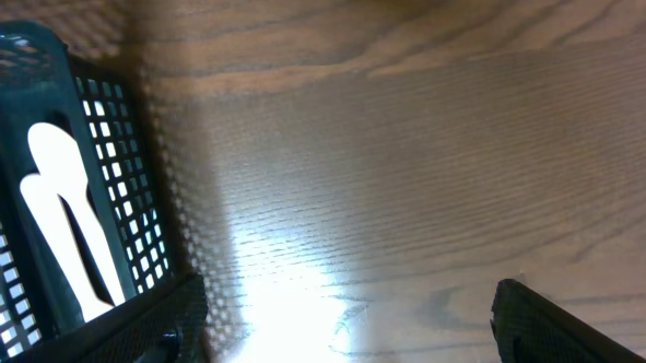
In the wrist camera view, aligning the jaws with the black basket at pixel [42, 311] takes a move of 8.9 inches to the left and 5.1 inches down.
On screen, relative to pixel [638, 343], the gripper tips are higher.
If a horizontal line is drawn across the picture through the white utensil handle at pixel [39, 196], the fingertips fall below it.
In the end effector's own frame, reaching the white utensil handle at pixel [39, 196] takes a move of 8.6 inches to the left, 1.9 inches down and 5.8 inches forward.
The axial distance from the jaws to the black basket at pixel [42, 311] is 4.8 inches.
